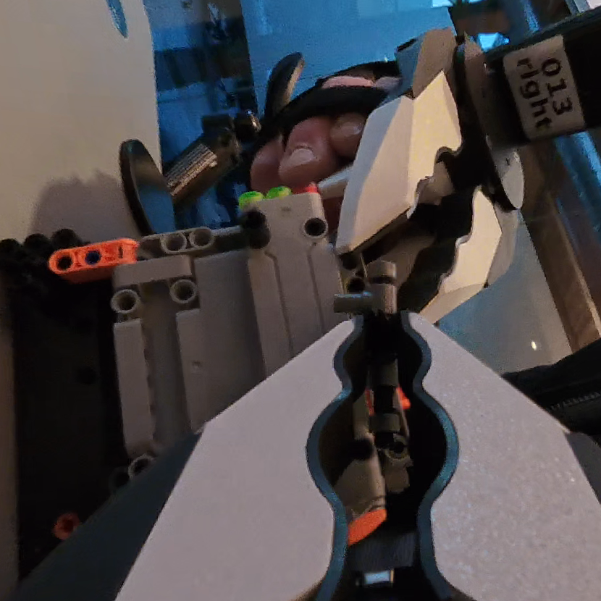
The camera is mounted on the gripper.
| the spot at 5,493 → the spot at 107,465 length (cm) | 2.6 |
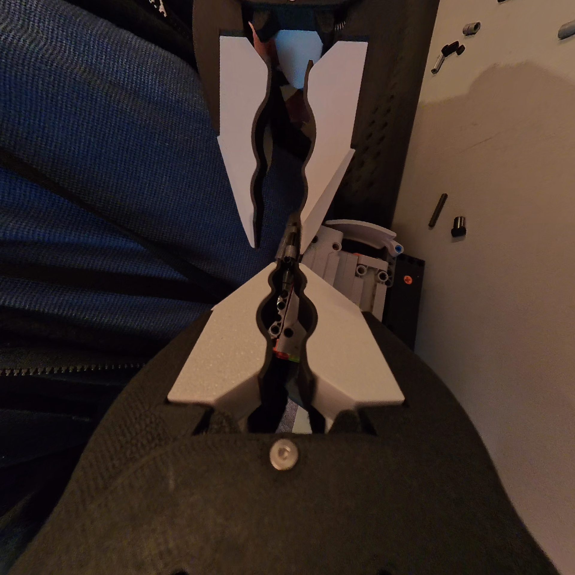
| the spot at 195,366 → the spot at 33,424 length (cm) | 17.6 |
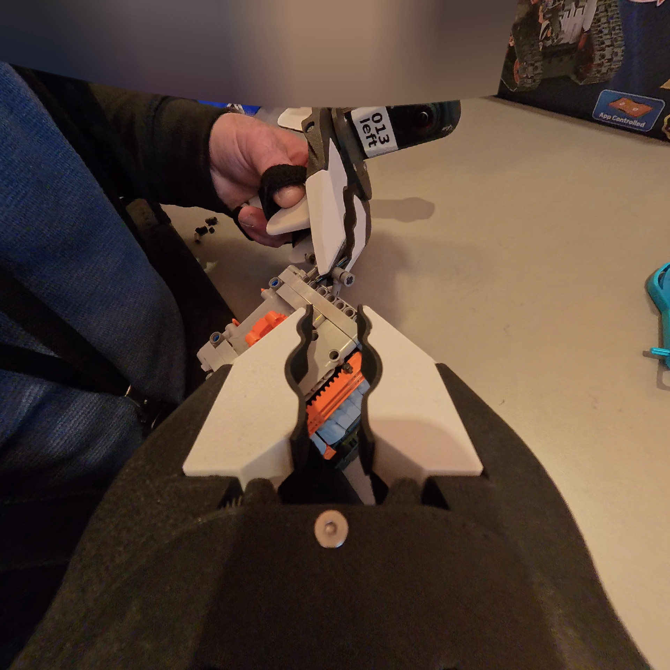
| the spot at 245,317 → the spot at 232,467 length (cm) | 27.1 |
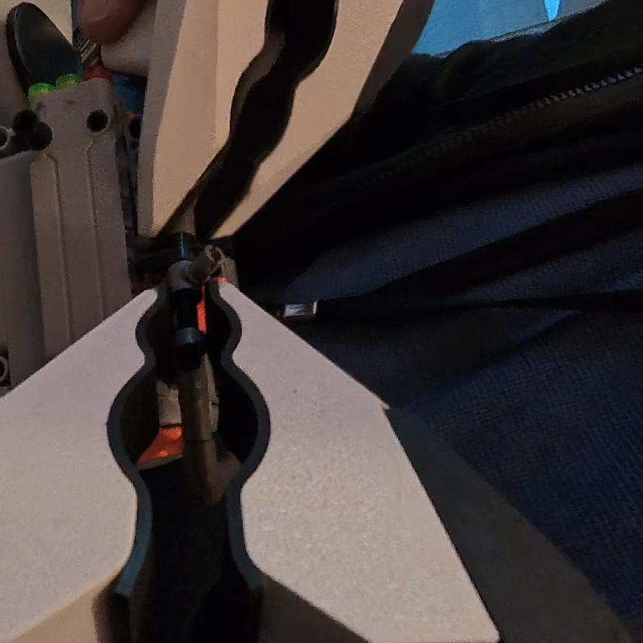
| the spot at 279,566 → the spot at 391,561 length (cm) | 1.3 |
